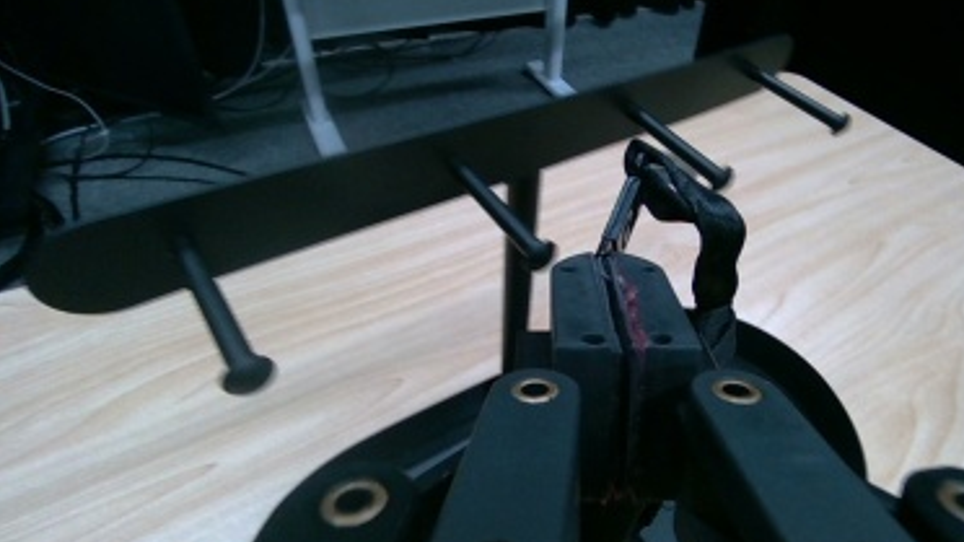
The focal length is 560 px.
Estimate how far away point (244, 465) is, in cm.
27.6
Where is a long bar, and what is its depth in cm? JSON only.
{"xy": [387, 175], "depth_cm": 13.7}
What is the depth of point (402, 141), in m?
0.134
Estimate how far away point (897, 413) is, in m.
0.322
